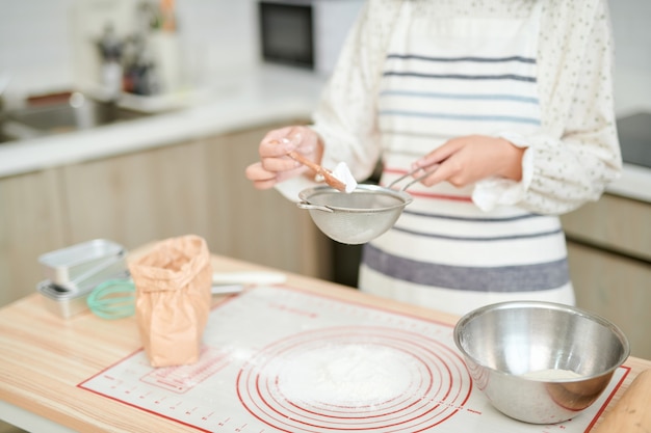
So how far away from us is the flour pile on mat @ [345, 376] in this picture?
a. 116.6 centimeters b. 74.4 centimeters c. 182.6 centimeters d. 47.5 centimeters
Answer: c. 182.6 centimeters
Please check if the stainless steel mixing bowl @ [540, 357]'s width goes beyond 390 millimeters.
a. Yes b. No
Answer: b. No
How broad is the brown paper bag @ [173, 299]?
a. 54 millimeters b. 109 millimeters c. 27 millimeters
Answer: b. 109 millimeters
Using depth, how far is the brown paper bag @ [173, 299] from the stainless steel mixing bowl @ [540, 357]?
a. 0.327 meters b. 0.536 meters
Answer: b. 0.536 meters
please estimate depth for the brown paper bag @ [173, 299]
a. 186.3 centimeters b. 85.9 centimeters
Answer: a. 186.3 centimeters
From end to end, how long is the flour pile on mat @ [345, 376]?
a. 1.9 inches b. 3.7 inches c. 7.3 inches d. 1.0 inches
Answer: c. 7.3 inches
